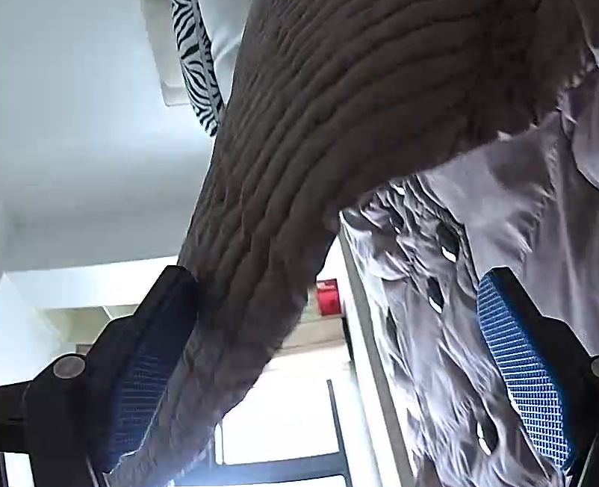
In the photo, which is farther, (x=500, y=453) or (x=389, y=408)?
(x=389, y=408)

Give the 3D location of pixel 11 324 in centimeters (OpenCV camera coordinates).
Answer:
(-154.0, 50.8, 210.7)

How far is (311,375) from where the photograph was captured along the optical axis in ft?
8.085

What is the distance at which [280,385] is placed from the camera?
2546mm

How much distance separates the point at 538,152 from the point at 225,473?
2549 millimetres

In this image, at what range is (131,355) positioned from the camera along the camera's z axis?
83mm

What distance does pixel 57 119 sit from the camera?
6.229 feet

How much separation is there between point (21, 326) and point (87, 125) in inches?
46.92

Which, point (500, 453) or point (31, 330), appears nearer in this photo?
point (500, 453)

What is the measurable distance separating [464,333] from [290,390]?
2.453 metres

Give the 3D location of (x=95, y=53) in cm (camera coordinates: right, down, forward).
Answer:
(-88.7, -76.0, 168.9)

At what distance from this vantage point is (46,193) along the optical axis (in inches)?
86.36

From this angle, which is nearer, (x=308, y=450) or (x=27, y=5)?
(x=27, y=5)

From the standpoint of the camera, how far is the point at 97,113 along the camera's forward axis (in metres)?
1.900

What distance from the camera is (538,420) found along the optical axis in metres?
0.076

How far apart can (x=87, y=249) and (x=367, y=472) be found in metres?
1.759

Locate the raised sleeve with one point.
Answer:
(349, 90)

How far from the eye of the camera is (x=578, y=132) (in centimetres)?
10.2
